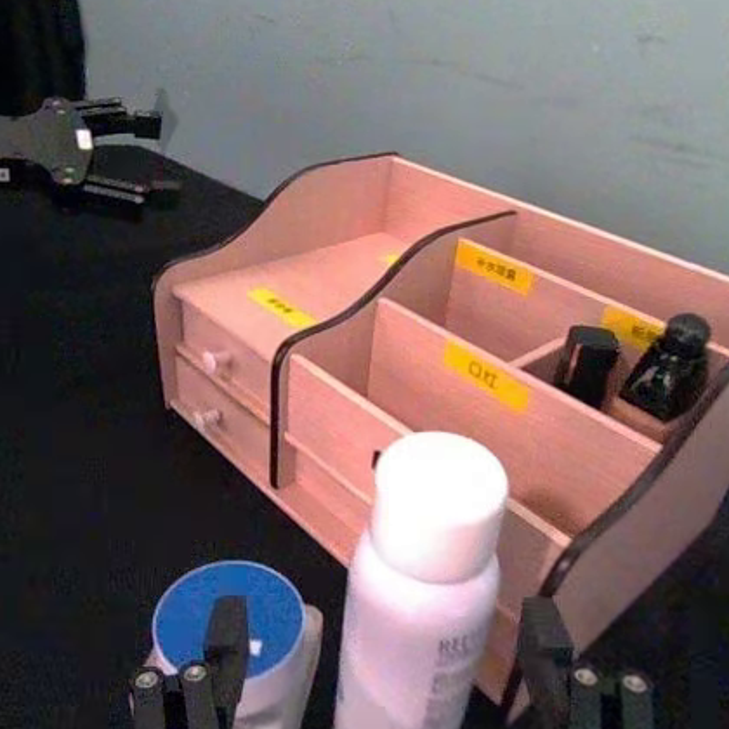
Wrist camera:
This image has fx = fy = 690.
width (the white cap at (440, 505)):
0.033 m
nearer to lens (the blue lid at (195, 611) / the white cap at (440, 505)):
the white cap
